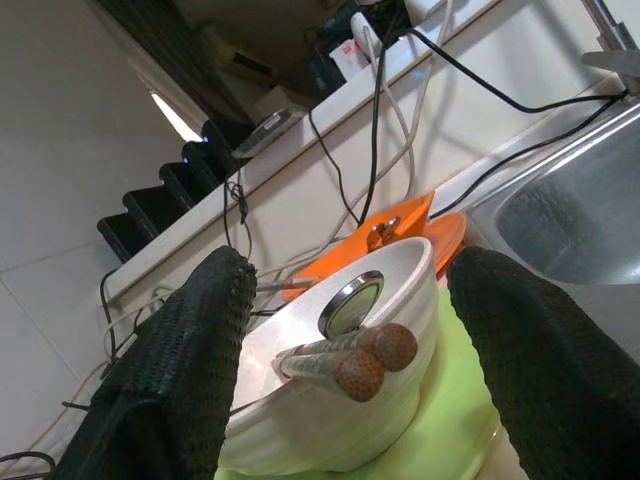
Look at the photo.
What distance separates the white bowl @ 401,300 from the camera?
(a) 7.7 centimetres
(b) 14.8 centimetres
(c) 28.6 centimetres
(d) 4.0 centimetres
(b) 14.8 centimetres
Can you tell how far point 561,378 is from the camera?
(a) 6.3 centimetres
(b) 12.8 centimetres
(a) 6.3 centimetres
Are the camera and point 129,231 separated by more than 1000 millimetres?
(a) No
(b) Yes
(a) No
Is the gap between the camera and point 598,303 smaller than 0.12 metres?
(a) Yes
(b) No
(b) No
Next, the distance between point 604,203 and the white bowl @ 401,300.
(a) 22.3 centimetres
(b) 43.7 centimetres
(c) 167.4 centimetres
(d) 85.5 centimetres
(b) 43.7 centimetres
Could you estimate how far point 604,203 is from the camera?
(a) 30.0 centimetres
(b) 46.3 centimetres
(b) 46.3 centimetres
